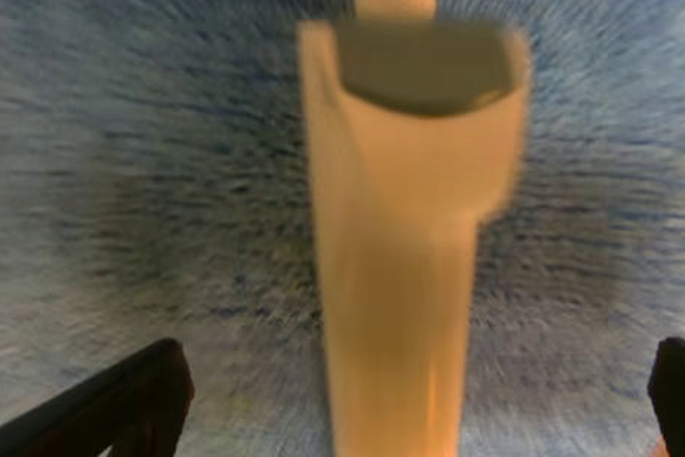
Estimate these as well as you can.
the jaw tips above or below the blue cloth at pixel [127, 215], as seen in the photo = below
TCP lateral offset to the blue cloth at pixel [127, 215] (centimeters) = 6 left
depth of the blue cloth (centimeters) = 10
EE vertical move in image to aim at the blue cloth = up
